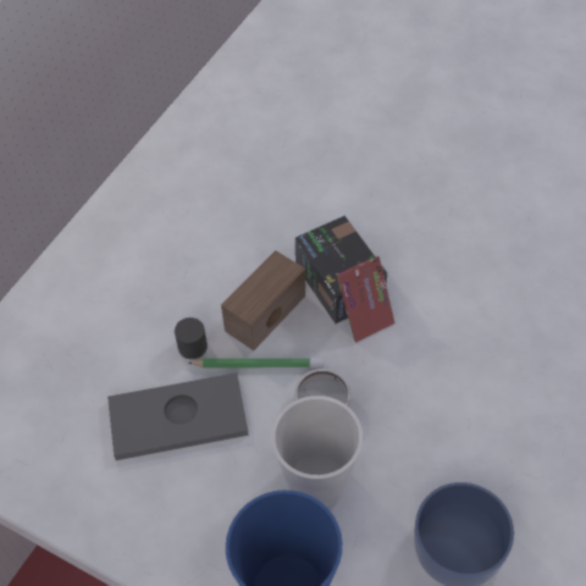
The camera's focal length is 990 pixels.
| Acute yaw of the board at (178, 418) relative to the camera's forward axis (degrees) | 81 |
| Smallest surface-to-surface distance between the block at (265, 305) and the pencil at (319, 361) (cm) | 1 |
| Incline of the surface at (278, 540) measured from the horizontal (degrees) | 83 |
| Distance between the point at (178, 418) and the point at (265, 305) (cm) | 13 |
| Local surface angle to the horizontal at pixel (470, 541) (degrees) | 0 |
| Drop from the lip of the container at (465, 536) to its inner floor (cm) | 4 |
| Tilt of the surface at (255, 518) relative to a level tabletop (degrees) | 83 |
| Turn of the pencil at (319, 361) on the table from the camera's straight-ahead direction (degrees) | 87 |
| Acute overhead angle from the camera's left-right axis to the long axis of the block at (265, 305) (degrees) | 52 |
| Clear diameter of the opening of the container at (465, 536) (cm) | 8 |
